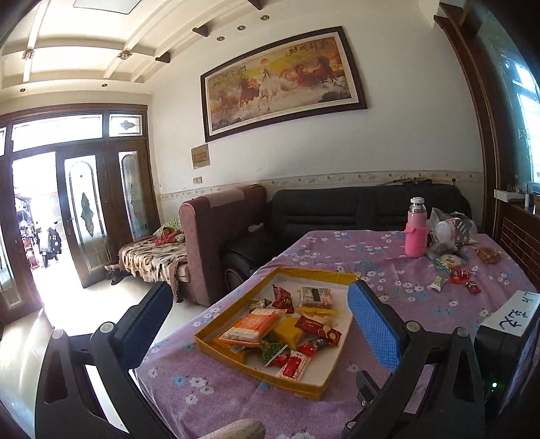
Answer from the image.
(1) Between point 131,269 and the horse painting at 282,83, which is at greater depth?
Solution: point 131,269
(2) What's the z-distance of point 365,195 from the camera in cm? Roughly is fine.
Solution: 158
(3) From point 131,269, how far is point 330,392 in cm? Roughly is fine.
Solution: 264
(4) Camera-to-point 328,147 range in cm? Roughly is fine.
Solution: 183
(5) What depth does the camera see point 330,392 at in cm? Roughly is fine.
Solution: 21
